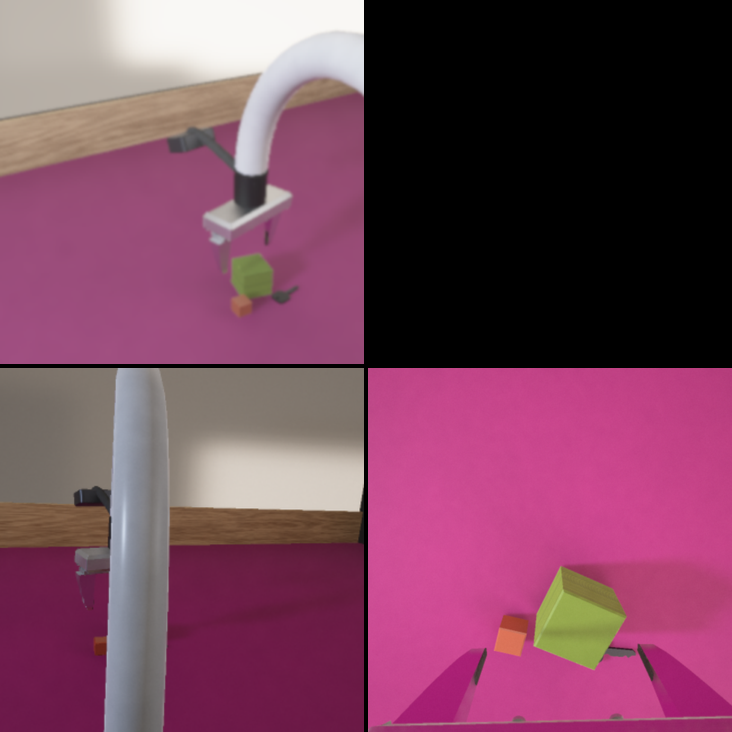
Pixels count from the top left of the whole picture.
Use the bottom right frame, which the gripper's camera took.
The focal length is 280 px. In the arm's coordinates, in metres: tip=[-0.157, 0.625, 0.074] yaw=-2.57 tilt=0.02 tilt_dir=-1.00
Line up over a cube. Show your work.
Cube: pixel (578, 618)
Going straight down, the gripper lands at: (560, 632)
Error right in the image ≈ 0.011 m
Error up in the image ≈ 0.010 m
Image right, in the arm's axes = (cos(yaw), sin(yaw)) = (cos(-2.57), sin(-2.57)) = (-0.841, -0.541)
Image up, in the arm's axes = (-sin(yaw), cos(yaw)) = (0.541, -0.841)
Move = error right × image right + error up × image up = 0.011 × (-0.841, -0.541) + 0.010 × (0.541, -0.841) = (-0.004, -0.014) m
Target = tip + move = (-0.157, 0.625) + (-0.004, -0.014) = (-0.161, 0.611) m
Distance to move = √((-0.004)² + (-0.014)²) = 0.015 m
Lined up to begin with (within 0.02 m)? 0.015 < 0.02, so yes
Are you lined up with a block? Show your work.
Block: pixel (511, 635)
Going straight down, the gripper lands at: (560, 632)
Error right in the image ≈ -0.036 m
Error up in the image ≈ -0.016 m
Image right, in the arm's axes = (cos(yaw), sin(yaw)) = (cos(-2.57), sin(-2.57)) = (-0.841, -0.541)
Image up, in the arm's axes = (-sin(yaw), cos(yaw)) = (0.541, -0.841)
Move = error right × image right + error up × image up = -0.036 × (-0.841, -0.541) + (-0.016) × (0.541, -0.841) = (0.022, 0.033) m
Target = tip + move = (-0.157, 0.625) + (0.022, 0.033) = (-0.135, 0.658) m
Distance to move = √(0.022² + 0.033²) = 0.040 m
Lined up (within 0.02 m)? 0.040 ≥ 0.02, so no
